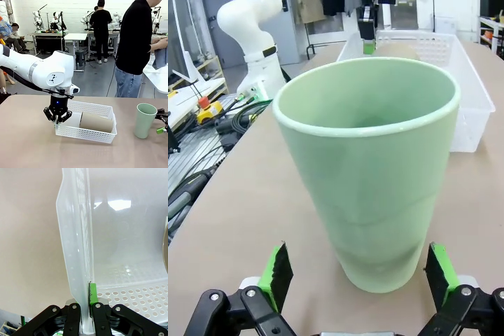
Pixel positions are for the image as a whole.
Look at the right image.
### Say the depth of the surface at (372, 320). No need to be exact.
roughly 7 inches

### Is the green cup @ (370, 161) in excess of 1.5 inches from the lens? (yes/no)
yes

### For the surface at (180, 80) and the surface at (496, 300), which is farther from the camera?
the surface at (180, 80)

